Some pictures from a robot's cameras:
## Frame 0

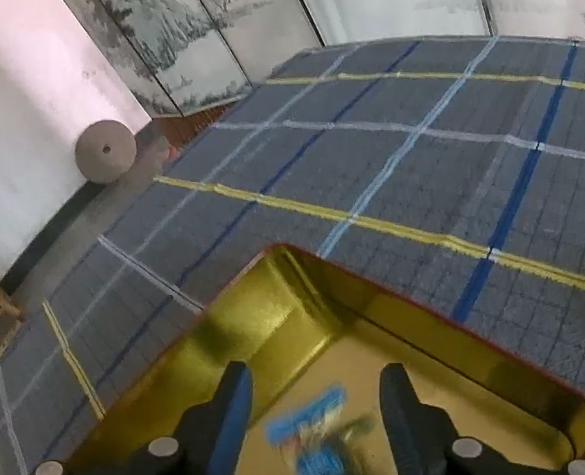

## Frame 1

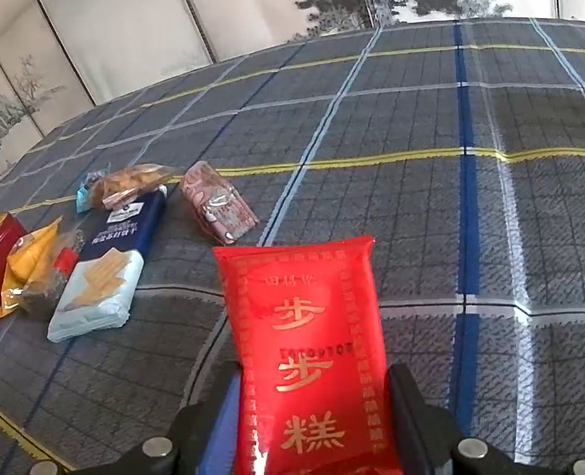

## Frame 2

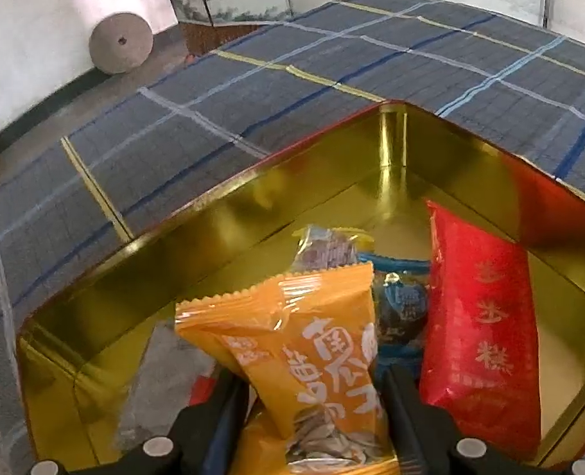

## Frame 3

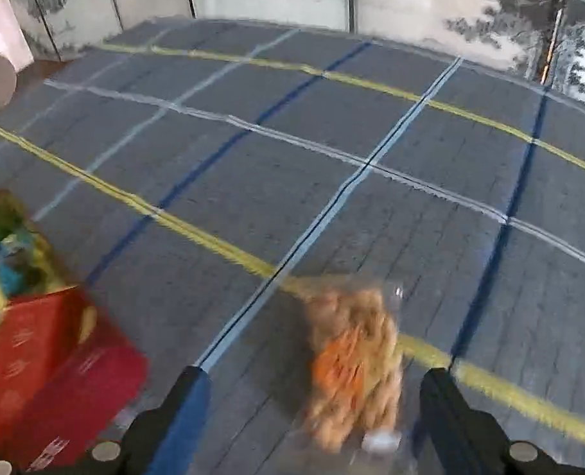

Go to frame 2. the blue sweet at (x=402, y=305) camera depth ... 15.3 centimetres
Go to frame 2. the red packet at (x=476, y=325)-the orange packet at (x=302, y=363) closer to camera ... the orange packet
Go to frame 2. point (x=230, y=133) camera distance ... 31.5 centimetres
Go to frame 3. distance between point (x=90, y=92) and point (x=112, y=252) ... 29.8 centimetres
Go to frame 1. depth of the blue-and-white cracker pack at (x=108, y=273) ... 21.7 centimetres
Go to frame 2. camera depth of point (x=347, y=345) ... 10.7 centimetres
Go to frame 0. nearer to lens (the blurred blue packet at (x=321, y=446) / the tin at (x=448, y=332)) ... the tin
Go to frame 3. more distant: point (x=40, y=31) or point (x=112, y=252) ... point (x=40, y=31)
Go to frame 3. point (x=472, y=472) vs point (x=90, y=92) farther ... point (x=90, y=92)
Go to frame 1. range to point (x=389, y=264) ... 17.2 centimetres
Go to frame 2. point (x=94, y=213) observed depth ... 28.3 centimetres
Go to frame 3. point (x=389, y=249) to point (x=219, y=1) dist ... 109.7 centimetres
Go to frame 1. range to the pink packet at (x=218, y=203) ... 20.4 centimetres
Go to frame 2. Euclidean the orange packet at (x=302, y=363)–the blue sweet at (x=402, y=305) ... 6.6 centimetres
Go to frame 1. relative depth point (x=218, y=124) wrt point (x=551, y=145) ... 17.5 centimetres
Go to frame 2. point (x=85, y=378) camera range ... 18.0 centimetres
